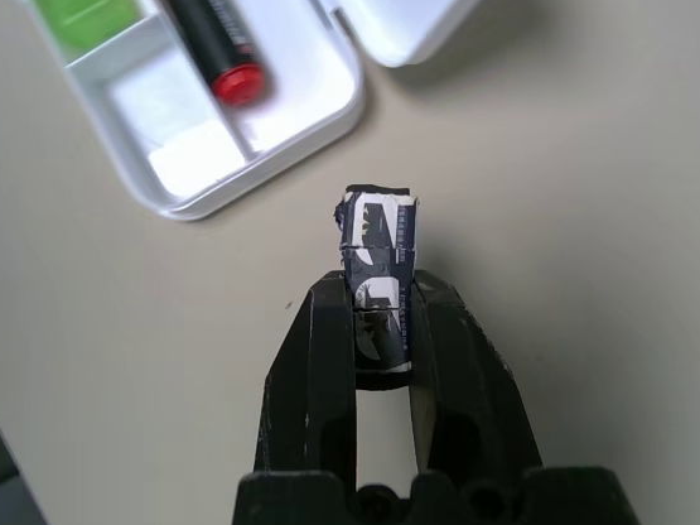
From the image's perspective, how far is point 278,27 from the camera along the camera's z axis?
17.2cm

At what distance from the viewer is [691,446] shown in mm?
166

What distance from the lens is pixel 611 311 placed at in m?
0.168

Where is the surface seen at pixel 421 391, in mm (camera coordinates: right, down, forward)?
(14, 25, 96)

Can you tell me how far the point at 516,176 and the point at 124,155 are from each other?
0.443ft

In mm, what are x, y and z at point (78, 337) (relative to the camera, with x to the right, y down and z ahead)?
(-97, 27, 174)

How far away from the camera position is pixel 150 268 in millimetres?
174

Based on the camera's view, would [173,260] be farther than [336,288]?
Yes

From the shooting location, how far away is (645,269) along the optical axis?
0.167 m

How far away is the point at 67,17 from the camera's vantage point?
16.6cm

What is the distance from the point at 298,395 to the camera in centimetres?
8.4

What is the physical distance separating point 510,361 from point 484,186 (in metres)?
0.060

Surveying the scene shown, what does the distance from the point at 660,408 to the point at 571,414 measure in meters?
0.029

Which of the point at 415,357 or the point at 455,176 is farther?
the point at 455,176

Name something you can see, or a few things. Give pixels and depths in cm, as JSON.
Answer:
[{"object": "pencil case", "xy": [278, 123], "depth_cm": 17.2}]

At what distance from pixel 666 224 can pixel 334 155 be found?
0.373 feet

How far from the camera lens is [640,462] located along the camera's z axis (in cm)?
16.6
